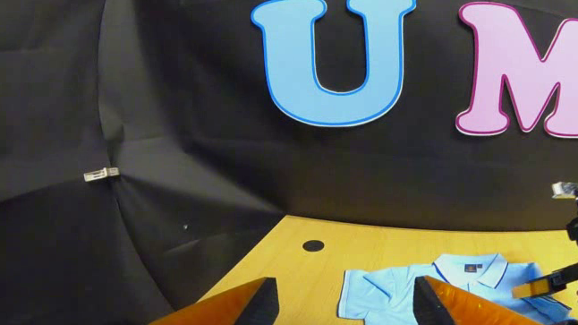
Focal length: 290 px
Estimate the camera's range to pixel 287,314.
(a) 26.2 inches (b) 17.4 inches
b
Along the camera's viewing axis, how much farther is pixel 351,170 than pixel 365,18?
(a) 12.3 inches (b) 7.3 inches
b
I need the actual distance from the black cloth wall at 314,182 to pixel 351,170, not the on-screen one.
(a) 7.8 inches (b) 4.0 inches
b
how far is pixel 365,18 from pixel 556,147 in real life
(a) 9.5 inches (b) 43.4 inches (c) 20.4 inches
c
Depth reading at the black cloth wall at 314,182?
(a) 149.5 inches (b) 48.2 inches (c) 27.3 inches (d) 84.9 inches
c
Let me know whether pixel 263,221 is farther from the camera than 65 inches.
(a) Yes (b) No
b
